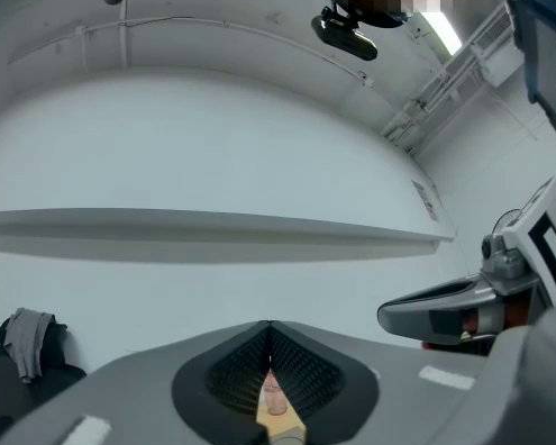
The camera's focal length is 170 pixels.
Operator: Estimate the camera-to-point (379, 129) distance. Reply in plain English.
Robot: That's 225.2 cm.
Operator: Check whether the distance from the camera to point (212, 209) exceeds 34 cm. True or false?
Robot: true
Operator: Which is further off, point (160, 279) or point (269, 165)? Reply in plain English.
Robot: Point (269, 165), by depth.
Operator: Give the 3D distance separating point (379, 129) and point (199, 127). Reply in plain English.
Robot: Around 258.4 cm, point to point.
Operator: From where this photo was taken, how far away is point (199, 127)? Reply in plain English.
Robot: Point (199, 127) sits about 83.5 cm away.
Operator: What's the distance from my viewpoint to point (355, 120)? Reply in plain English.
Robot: Somewhere near 203.9 cm.
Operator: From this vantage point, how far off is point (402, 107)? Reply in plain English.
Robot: Roughly 189.0 cm.
